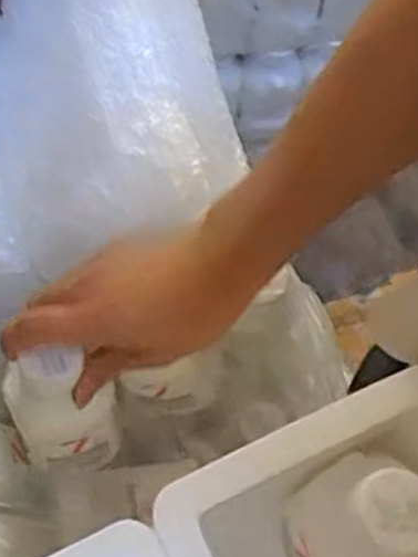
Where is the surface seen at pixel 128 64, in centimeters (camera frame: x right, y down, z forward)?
(-5.6, -14.9, 58.9)

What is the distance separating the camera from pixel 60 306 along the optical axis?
501 millimetres

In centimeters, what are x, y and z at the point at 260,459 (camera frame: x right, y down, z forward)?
(2.4, 8.5, 42.9)

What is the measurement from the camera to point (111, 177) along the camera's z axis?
570 millimetres

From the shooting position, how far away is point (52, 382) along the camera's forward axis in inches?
20.55

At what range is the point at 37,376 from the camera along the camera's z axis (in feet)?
1.71

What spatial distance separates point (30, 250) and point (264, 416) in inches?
11.42

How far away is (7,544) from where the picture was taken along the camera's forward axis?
1.898ft

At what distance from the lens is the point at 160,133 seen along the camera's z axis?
57.6 cm

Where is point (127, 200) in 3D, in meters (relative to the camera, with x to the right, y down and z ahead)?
(-0.055, -0.053, 0.579)

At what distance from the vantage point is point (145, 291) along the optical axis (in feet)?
1.62

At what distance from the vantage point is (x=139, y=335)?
504mm

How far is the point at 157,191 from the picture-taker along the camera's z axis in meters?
0.58
